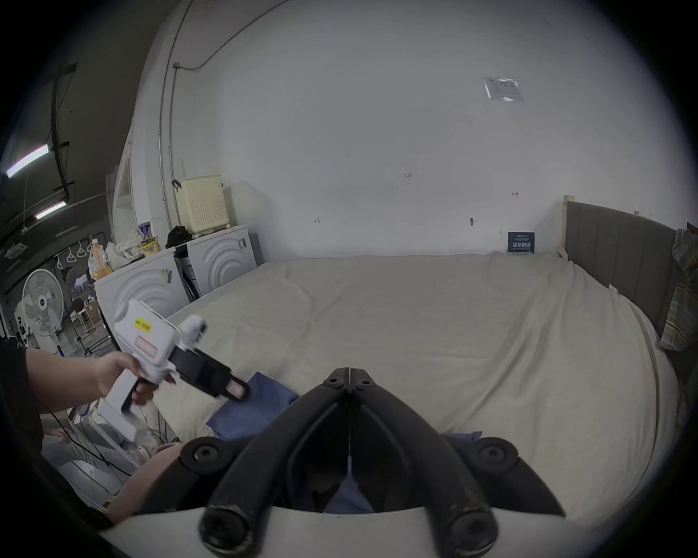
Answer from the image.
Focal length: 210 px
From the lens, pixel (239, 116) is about 1285 millimeters away.
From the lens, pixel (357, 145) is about 1084 millimeters away.
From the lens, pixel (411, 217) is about 1130 millimeters away.
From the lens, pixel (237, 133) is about 1362 millimeters away.
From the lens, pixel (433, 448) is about 45 millimeters away.
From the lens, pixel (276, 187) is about 1420 millimeters away.
